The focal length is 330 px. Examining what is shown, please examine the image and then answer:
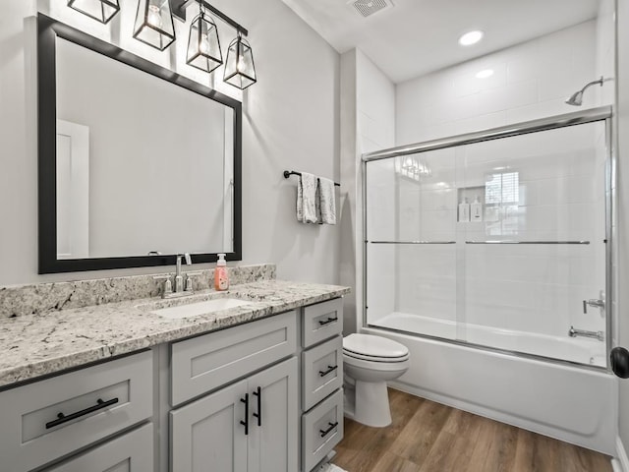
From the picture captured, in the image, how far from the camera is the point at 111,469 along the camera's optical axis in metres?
0.78

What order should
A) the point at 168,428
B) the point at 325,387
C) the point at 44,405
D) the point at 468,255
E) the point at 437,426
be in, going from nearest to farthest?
the point at 44,405
the point at 168,428
the point at 325,387
the point at 437,426
the point at 468,255

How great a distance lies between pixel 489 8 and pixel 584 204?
1.48 meters

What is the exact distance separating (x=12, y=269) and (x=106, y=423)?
658 mm

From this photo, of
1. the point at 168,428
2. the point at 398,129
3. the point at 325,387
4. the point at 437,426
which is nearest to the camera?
the point at 168,428

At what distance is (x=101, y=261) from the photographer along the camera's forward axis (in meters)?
1.26

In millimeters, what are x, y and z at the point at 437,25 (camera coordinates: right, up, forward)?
(889, 1520, 2344)

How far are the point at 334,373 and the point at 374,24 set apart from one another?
232 cm

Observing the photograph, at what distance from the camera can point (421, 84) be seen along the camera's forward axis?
10.3ft

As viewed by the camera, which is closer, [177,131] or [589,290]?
[177,131]

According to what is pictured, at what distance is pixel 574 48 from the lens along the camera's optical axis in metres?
2.39

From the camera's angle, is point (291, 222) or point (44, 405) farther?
point (291, 222)

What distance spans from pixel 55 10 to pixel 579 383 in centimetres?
291

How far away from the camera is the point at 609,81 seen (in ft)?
5.89

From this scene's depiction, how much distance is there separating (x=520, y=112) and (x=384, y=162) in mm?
1135

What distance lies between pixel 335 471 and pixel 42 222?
162 cm

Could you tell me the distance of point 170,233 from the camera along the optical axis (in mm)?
1510

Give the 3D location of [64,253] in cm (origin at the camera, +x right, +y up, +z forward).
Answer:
(-90, -6, 117)

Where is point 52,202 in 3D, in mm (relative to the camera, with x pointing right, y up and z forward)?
(-914, 118, 1135)

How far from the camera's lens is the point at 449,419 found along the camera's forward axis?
2.00 meters

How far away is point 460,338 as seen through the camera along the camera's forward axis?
7.80 ft

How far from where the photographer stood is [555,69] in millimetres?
2471

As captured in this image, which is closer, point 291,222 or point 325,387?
point 325,387
